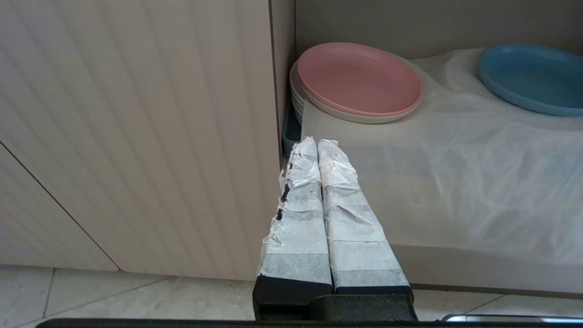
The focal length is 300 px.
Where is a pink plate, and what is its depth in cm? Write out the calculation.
Position in the image: (357, 77)
Edge pixels: (295, 69), (421, 97)
Span in pixels = sqrt((421 - 295)**2 + (97 - 69)**2) = 129 px
True span ~ 20.0 cm
Depth = focal length * true span / span in pixels = 300 * 20.0 / 129 = 46.5 cm
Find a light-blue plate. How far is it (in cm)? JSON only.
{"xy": [528, 77], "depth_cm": 52.2}
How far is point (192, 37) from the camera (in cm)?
30.3
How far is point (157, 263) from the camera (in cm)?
68.3
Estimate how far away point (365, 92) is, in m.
0.484
